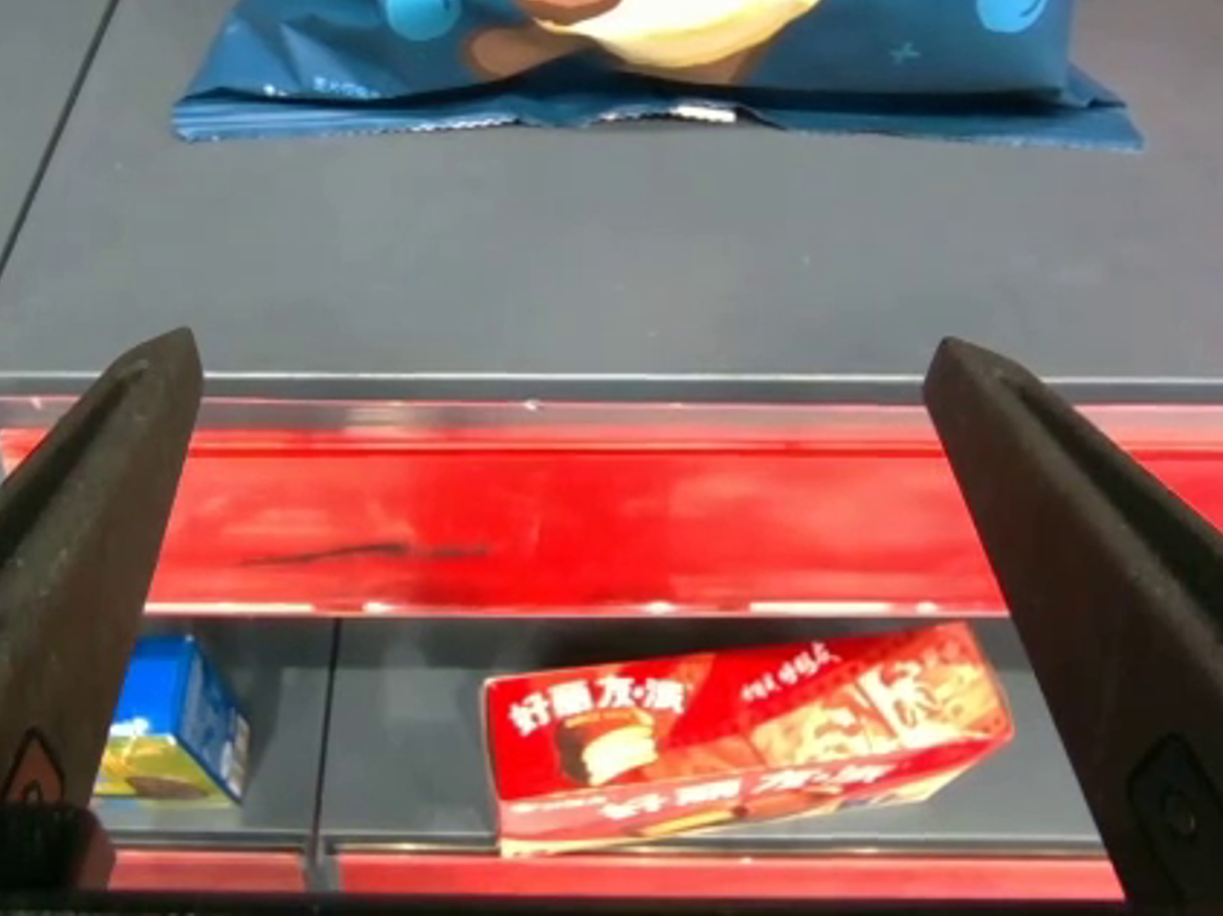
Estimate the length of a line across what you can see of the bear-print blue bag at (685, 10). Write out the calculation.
True span ≈ 17.6 cm
Edges: (236, 10), (1070, 10)
Span in pixels = 1070 - 236 = 834 px
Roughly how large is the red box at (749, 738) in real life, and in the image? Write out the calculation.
True span ≈ 24.0 cm
Edges: (494, 769), (1006, 708)
Span in pixels = sqrt((1006 - 494)^2 + (769 - 708)^2) = 516 px
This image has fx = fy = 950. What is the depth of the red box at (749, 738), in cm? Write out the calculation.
Distance = focal length * true span / span in pixels = 950 * 24.0 / 516 = 44.2 cm
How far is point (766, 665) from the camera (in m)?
0.45
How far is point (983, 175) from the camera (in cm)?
20.6
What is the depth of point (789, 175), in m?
0.21
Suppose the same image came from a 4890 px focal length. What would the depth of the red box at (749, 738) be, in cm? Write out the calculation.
Distance = focal length * true span / span in pixels = 4890 * 24.0 / 516 = 227.4 cm
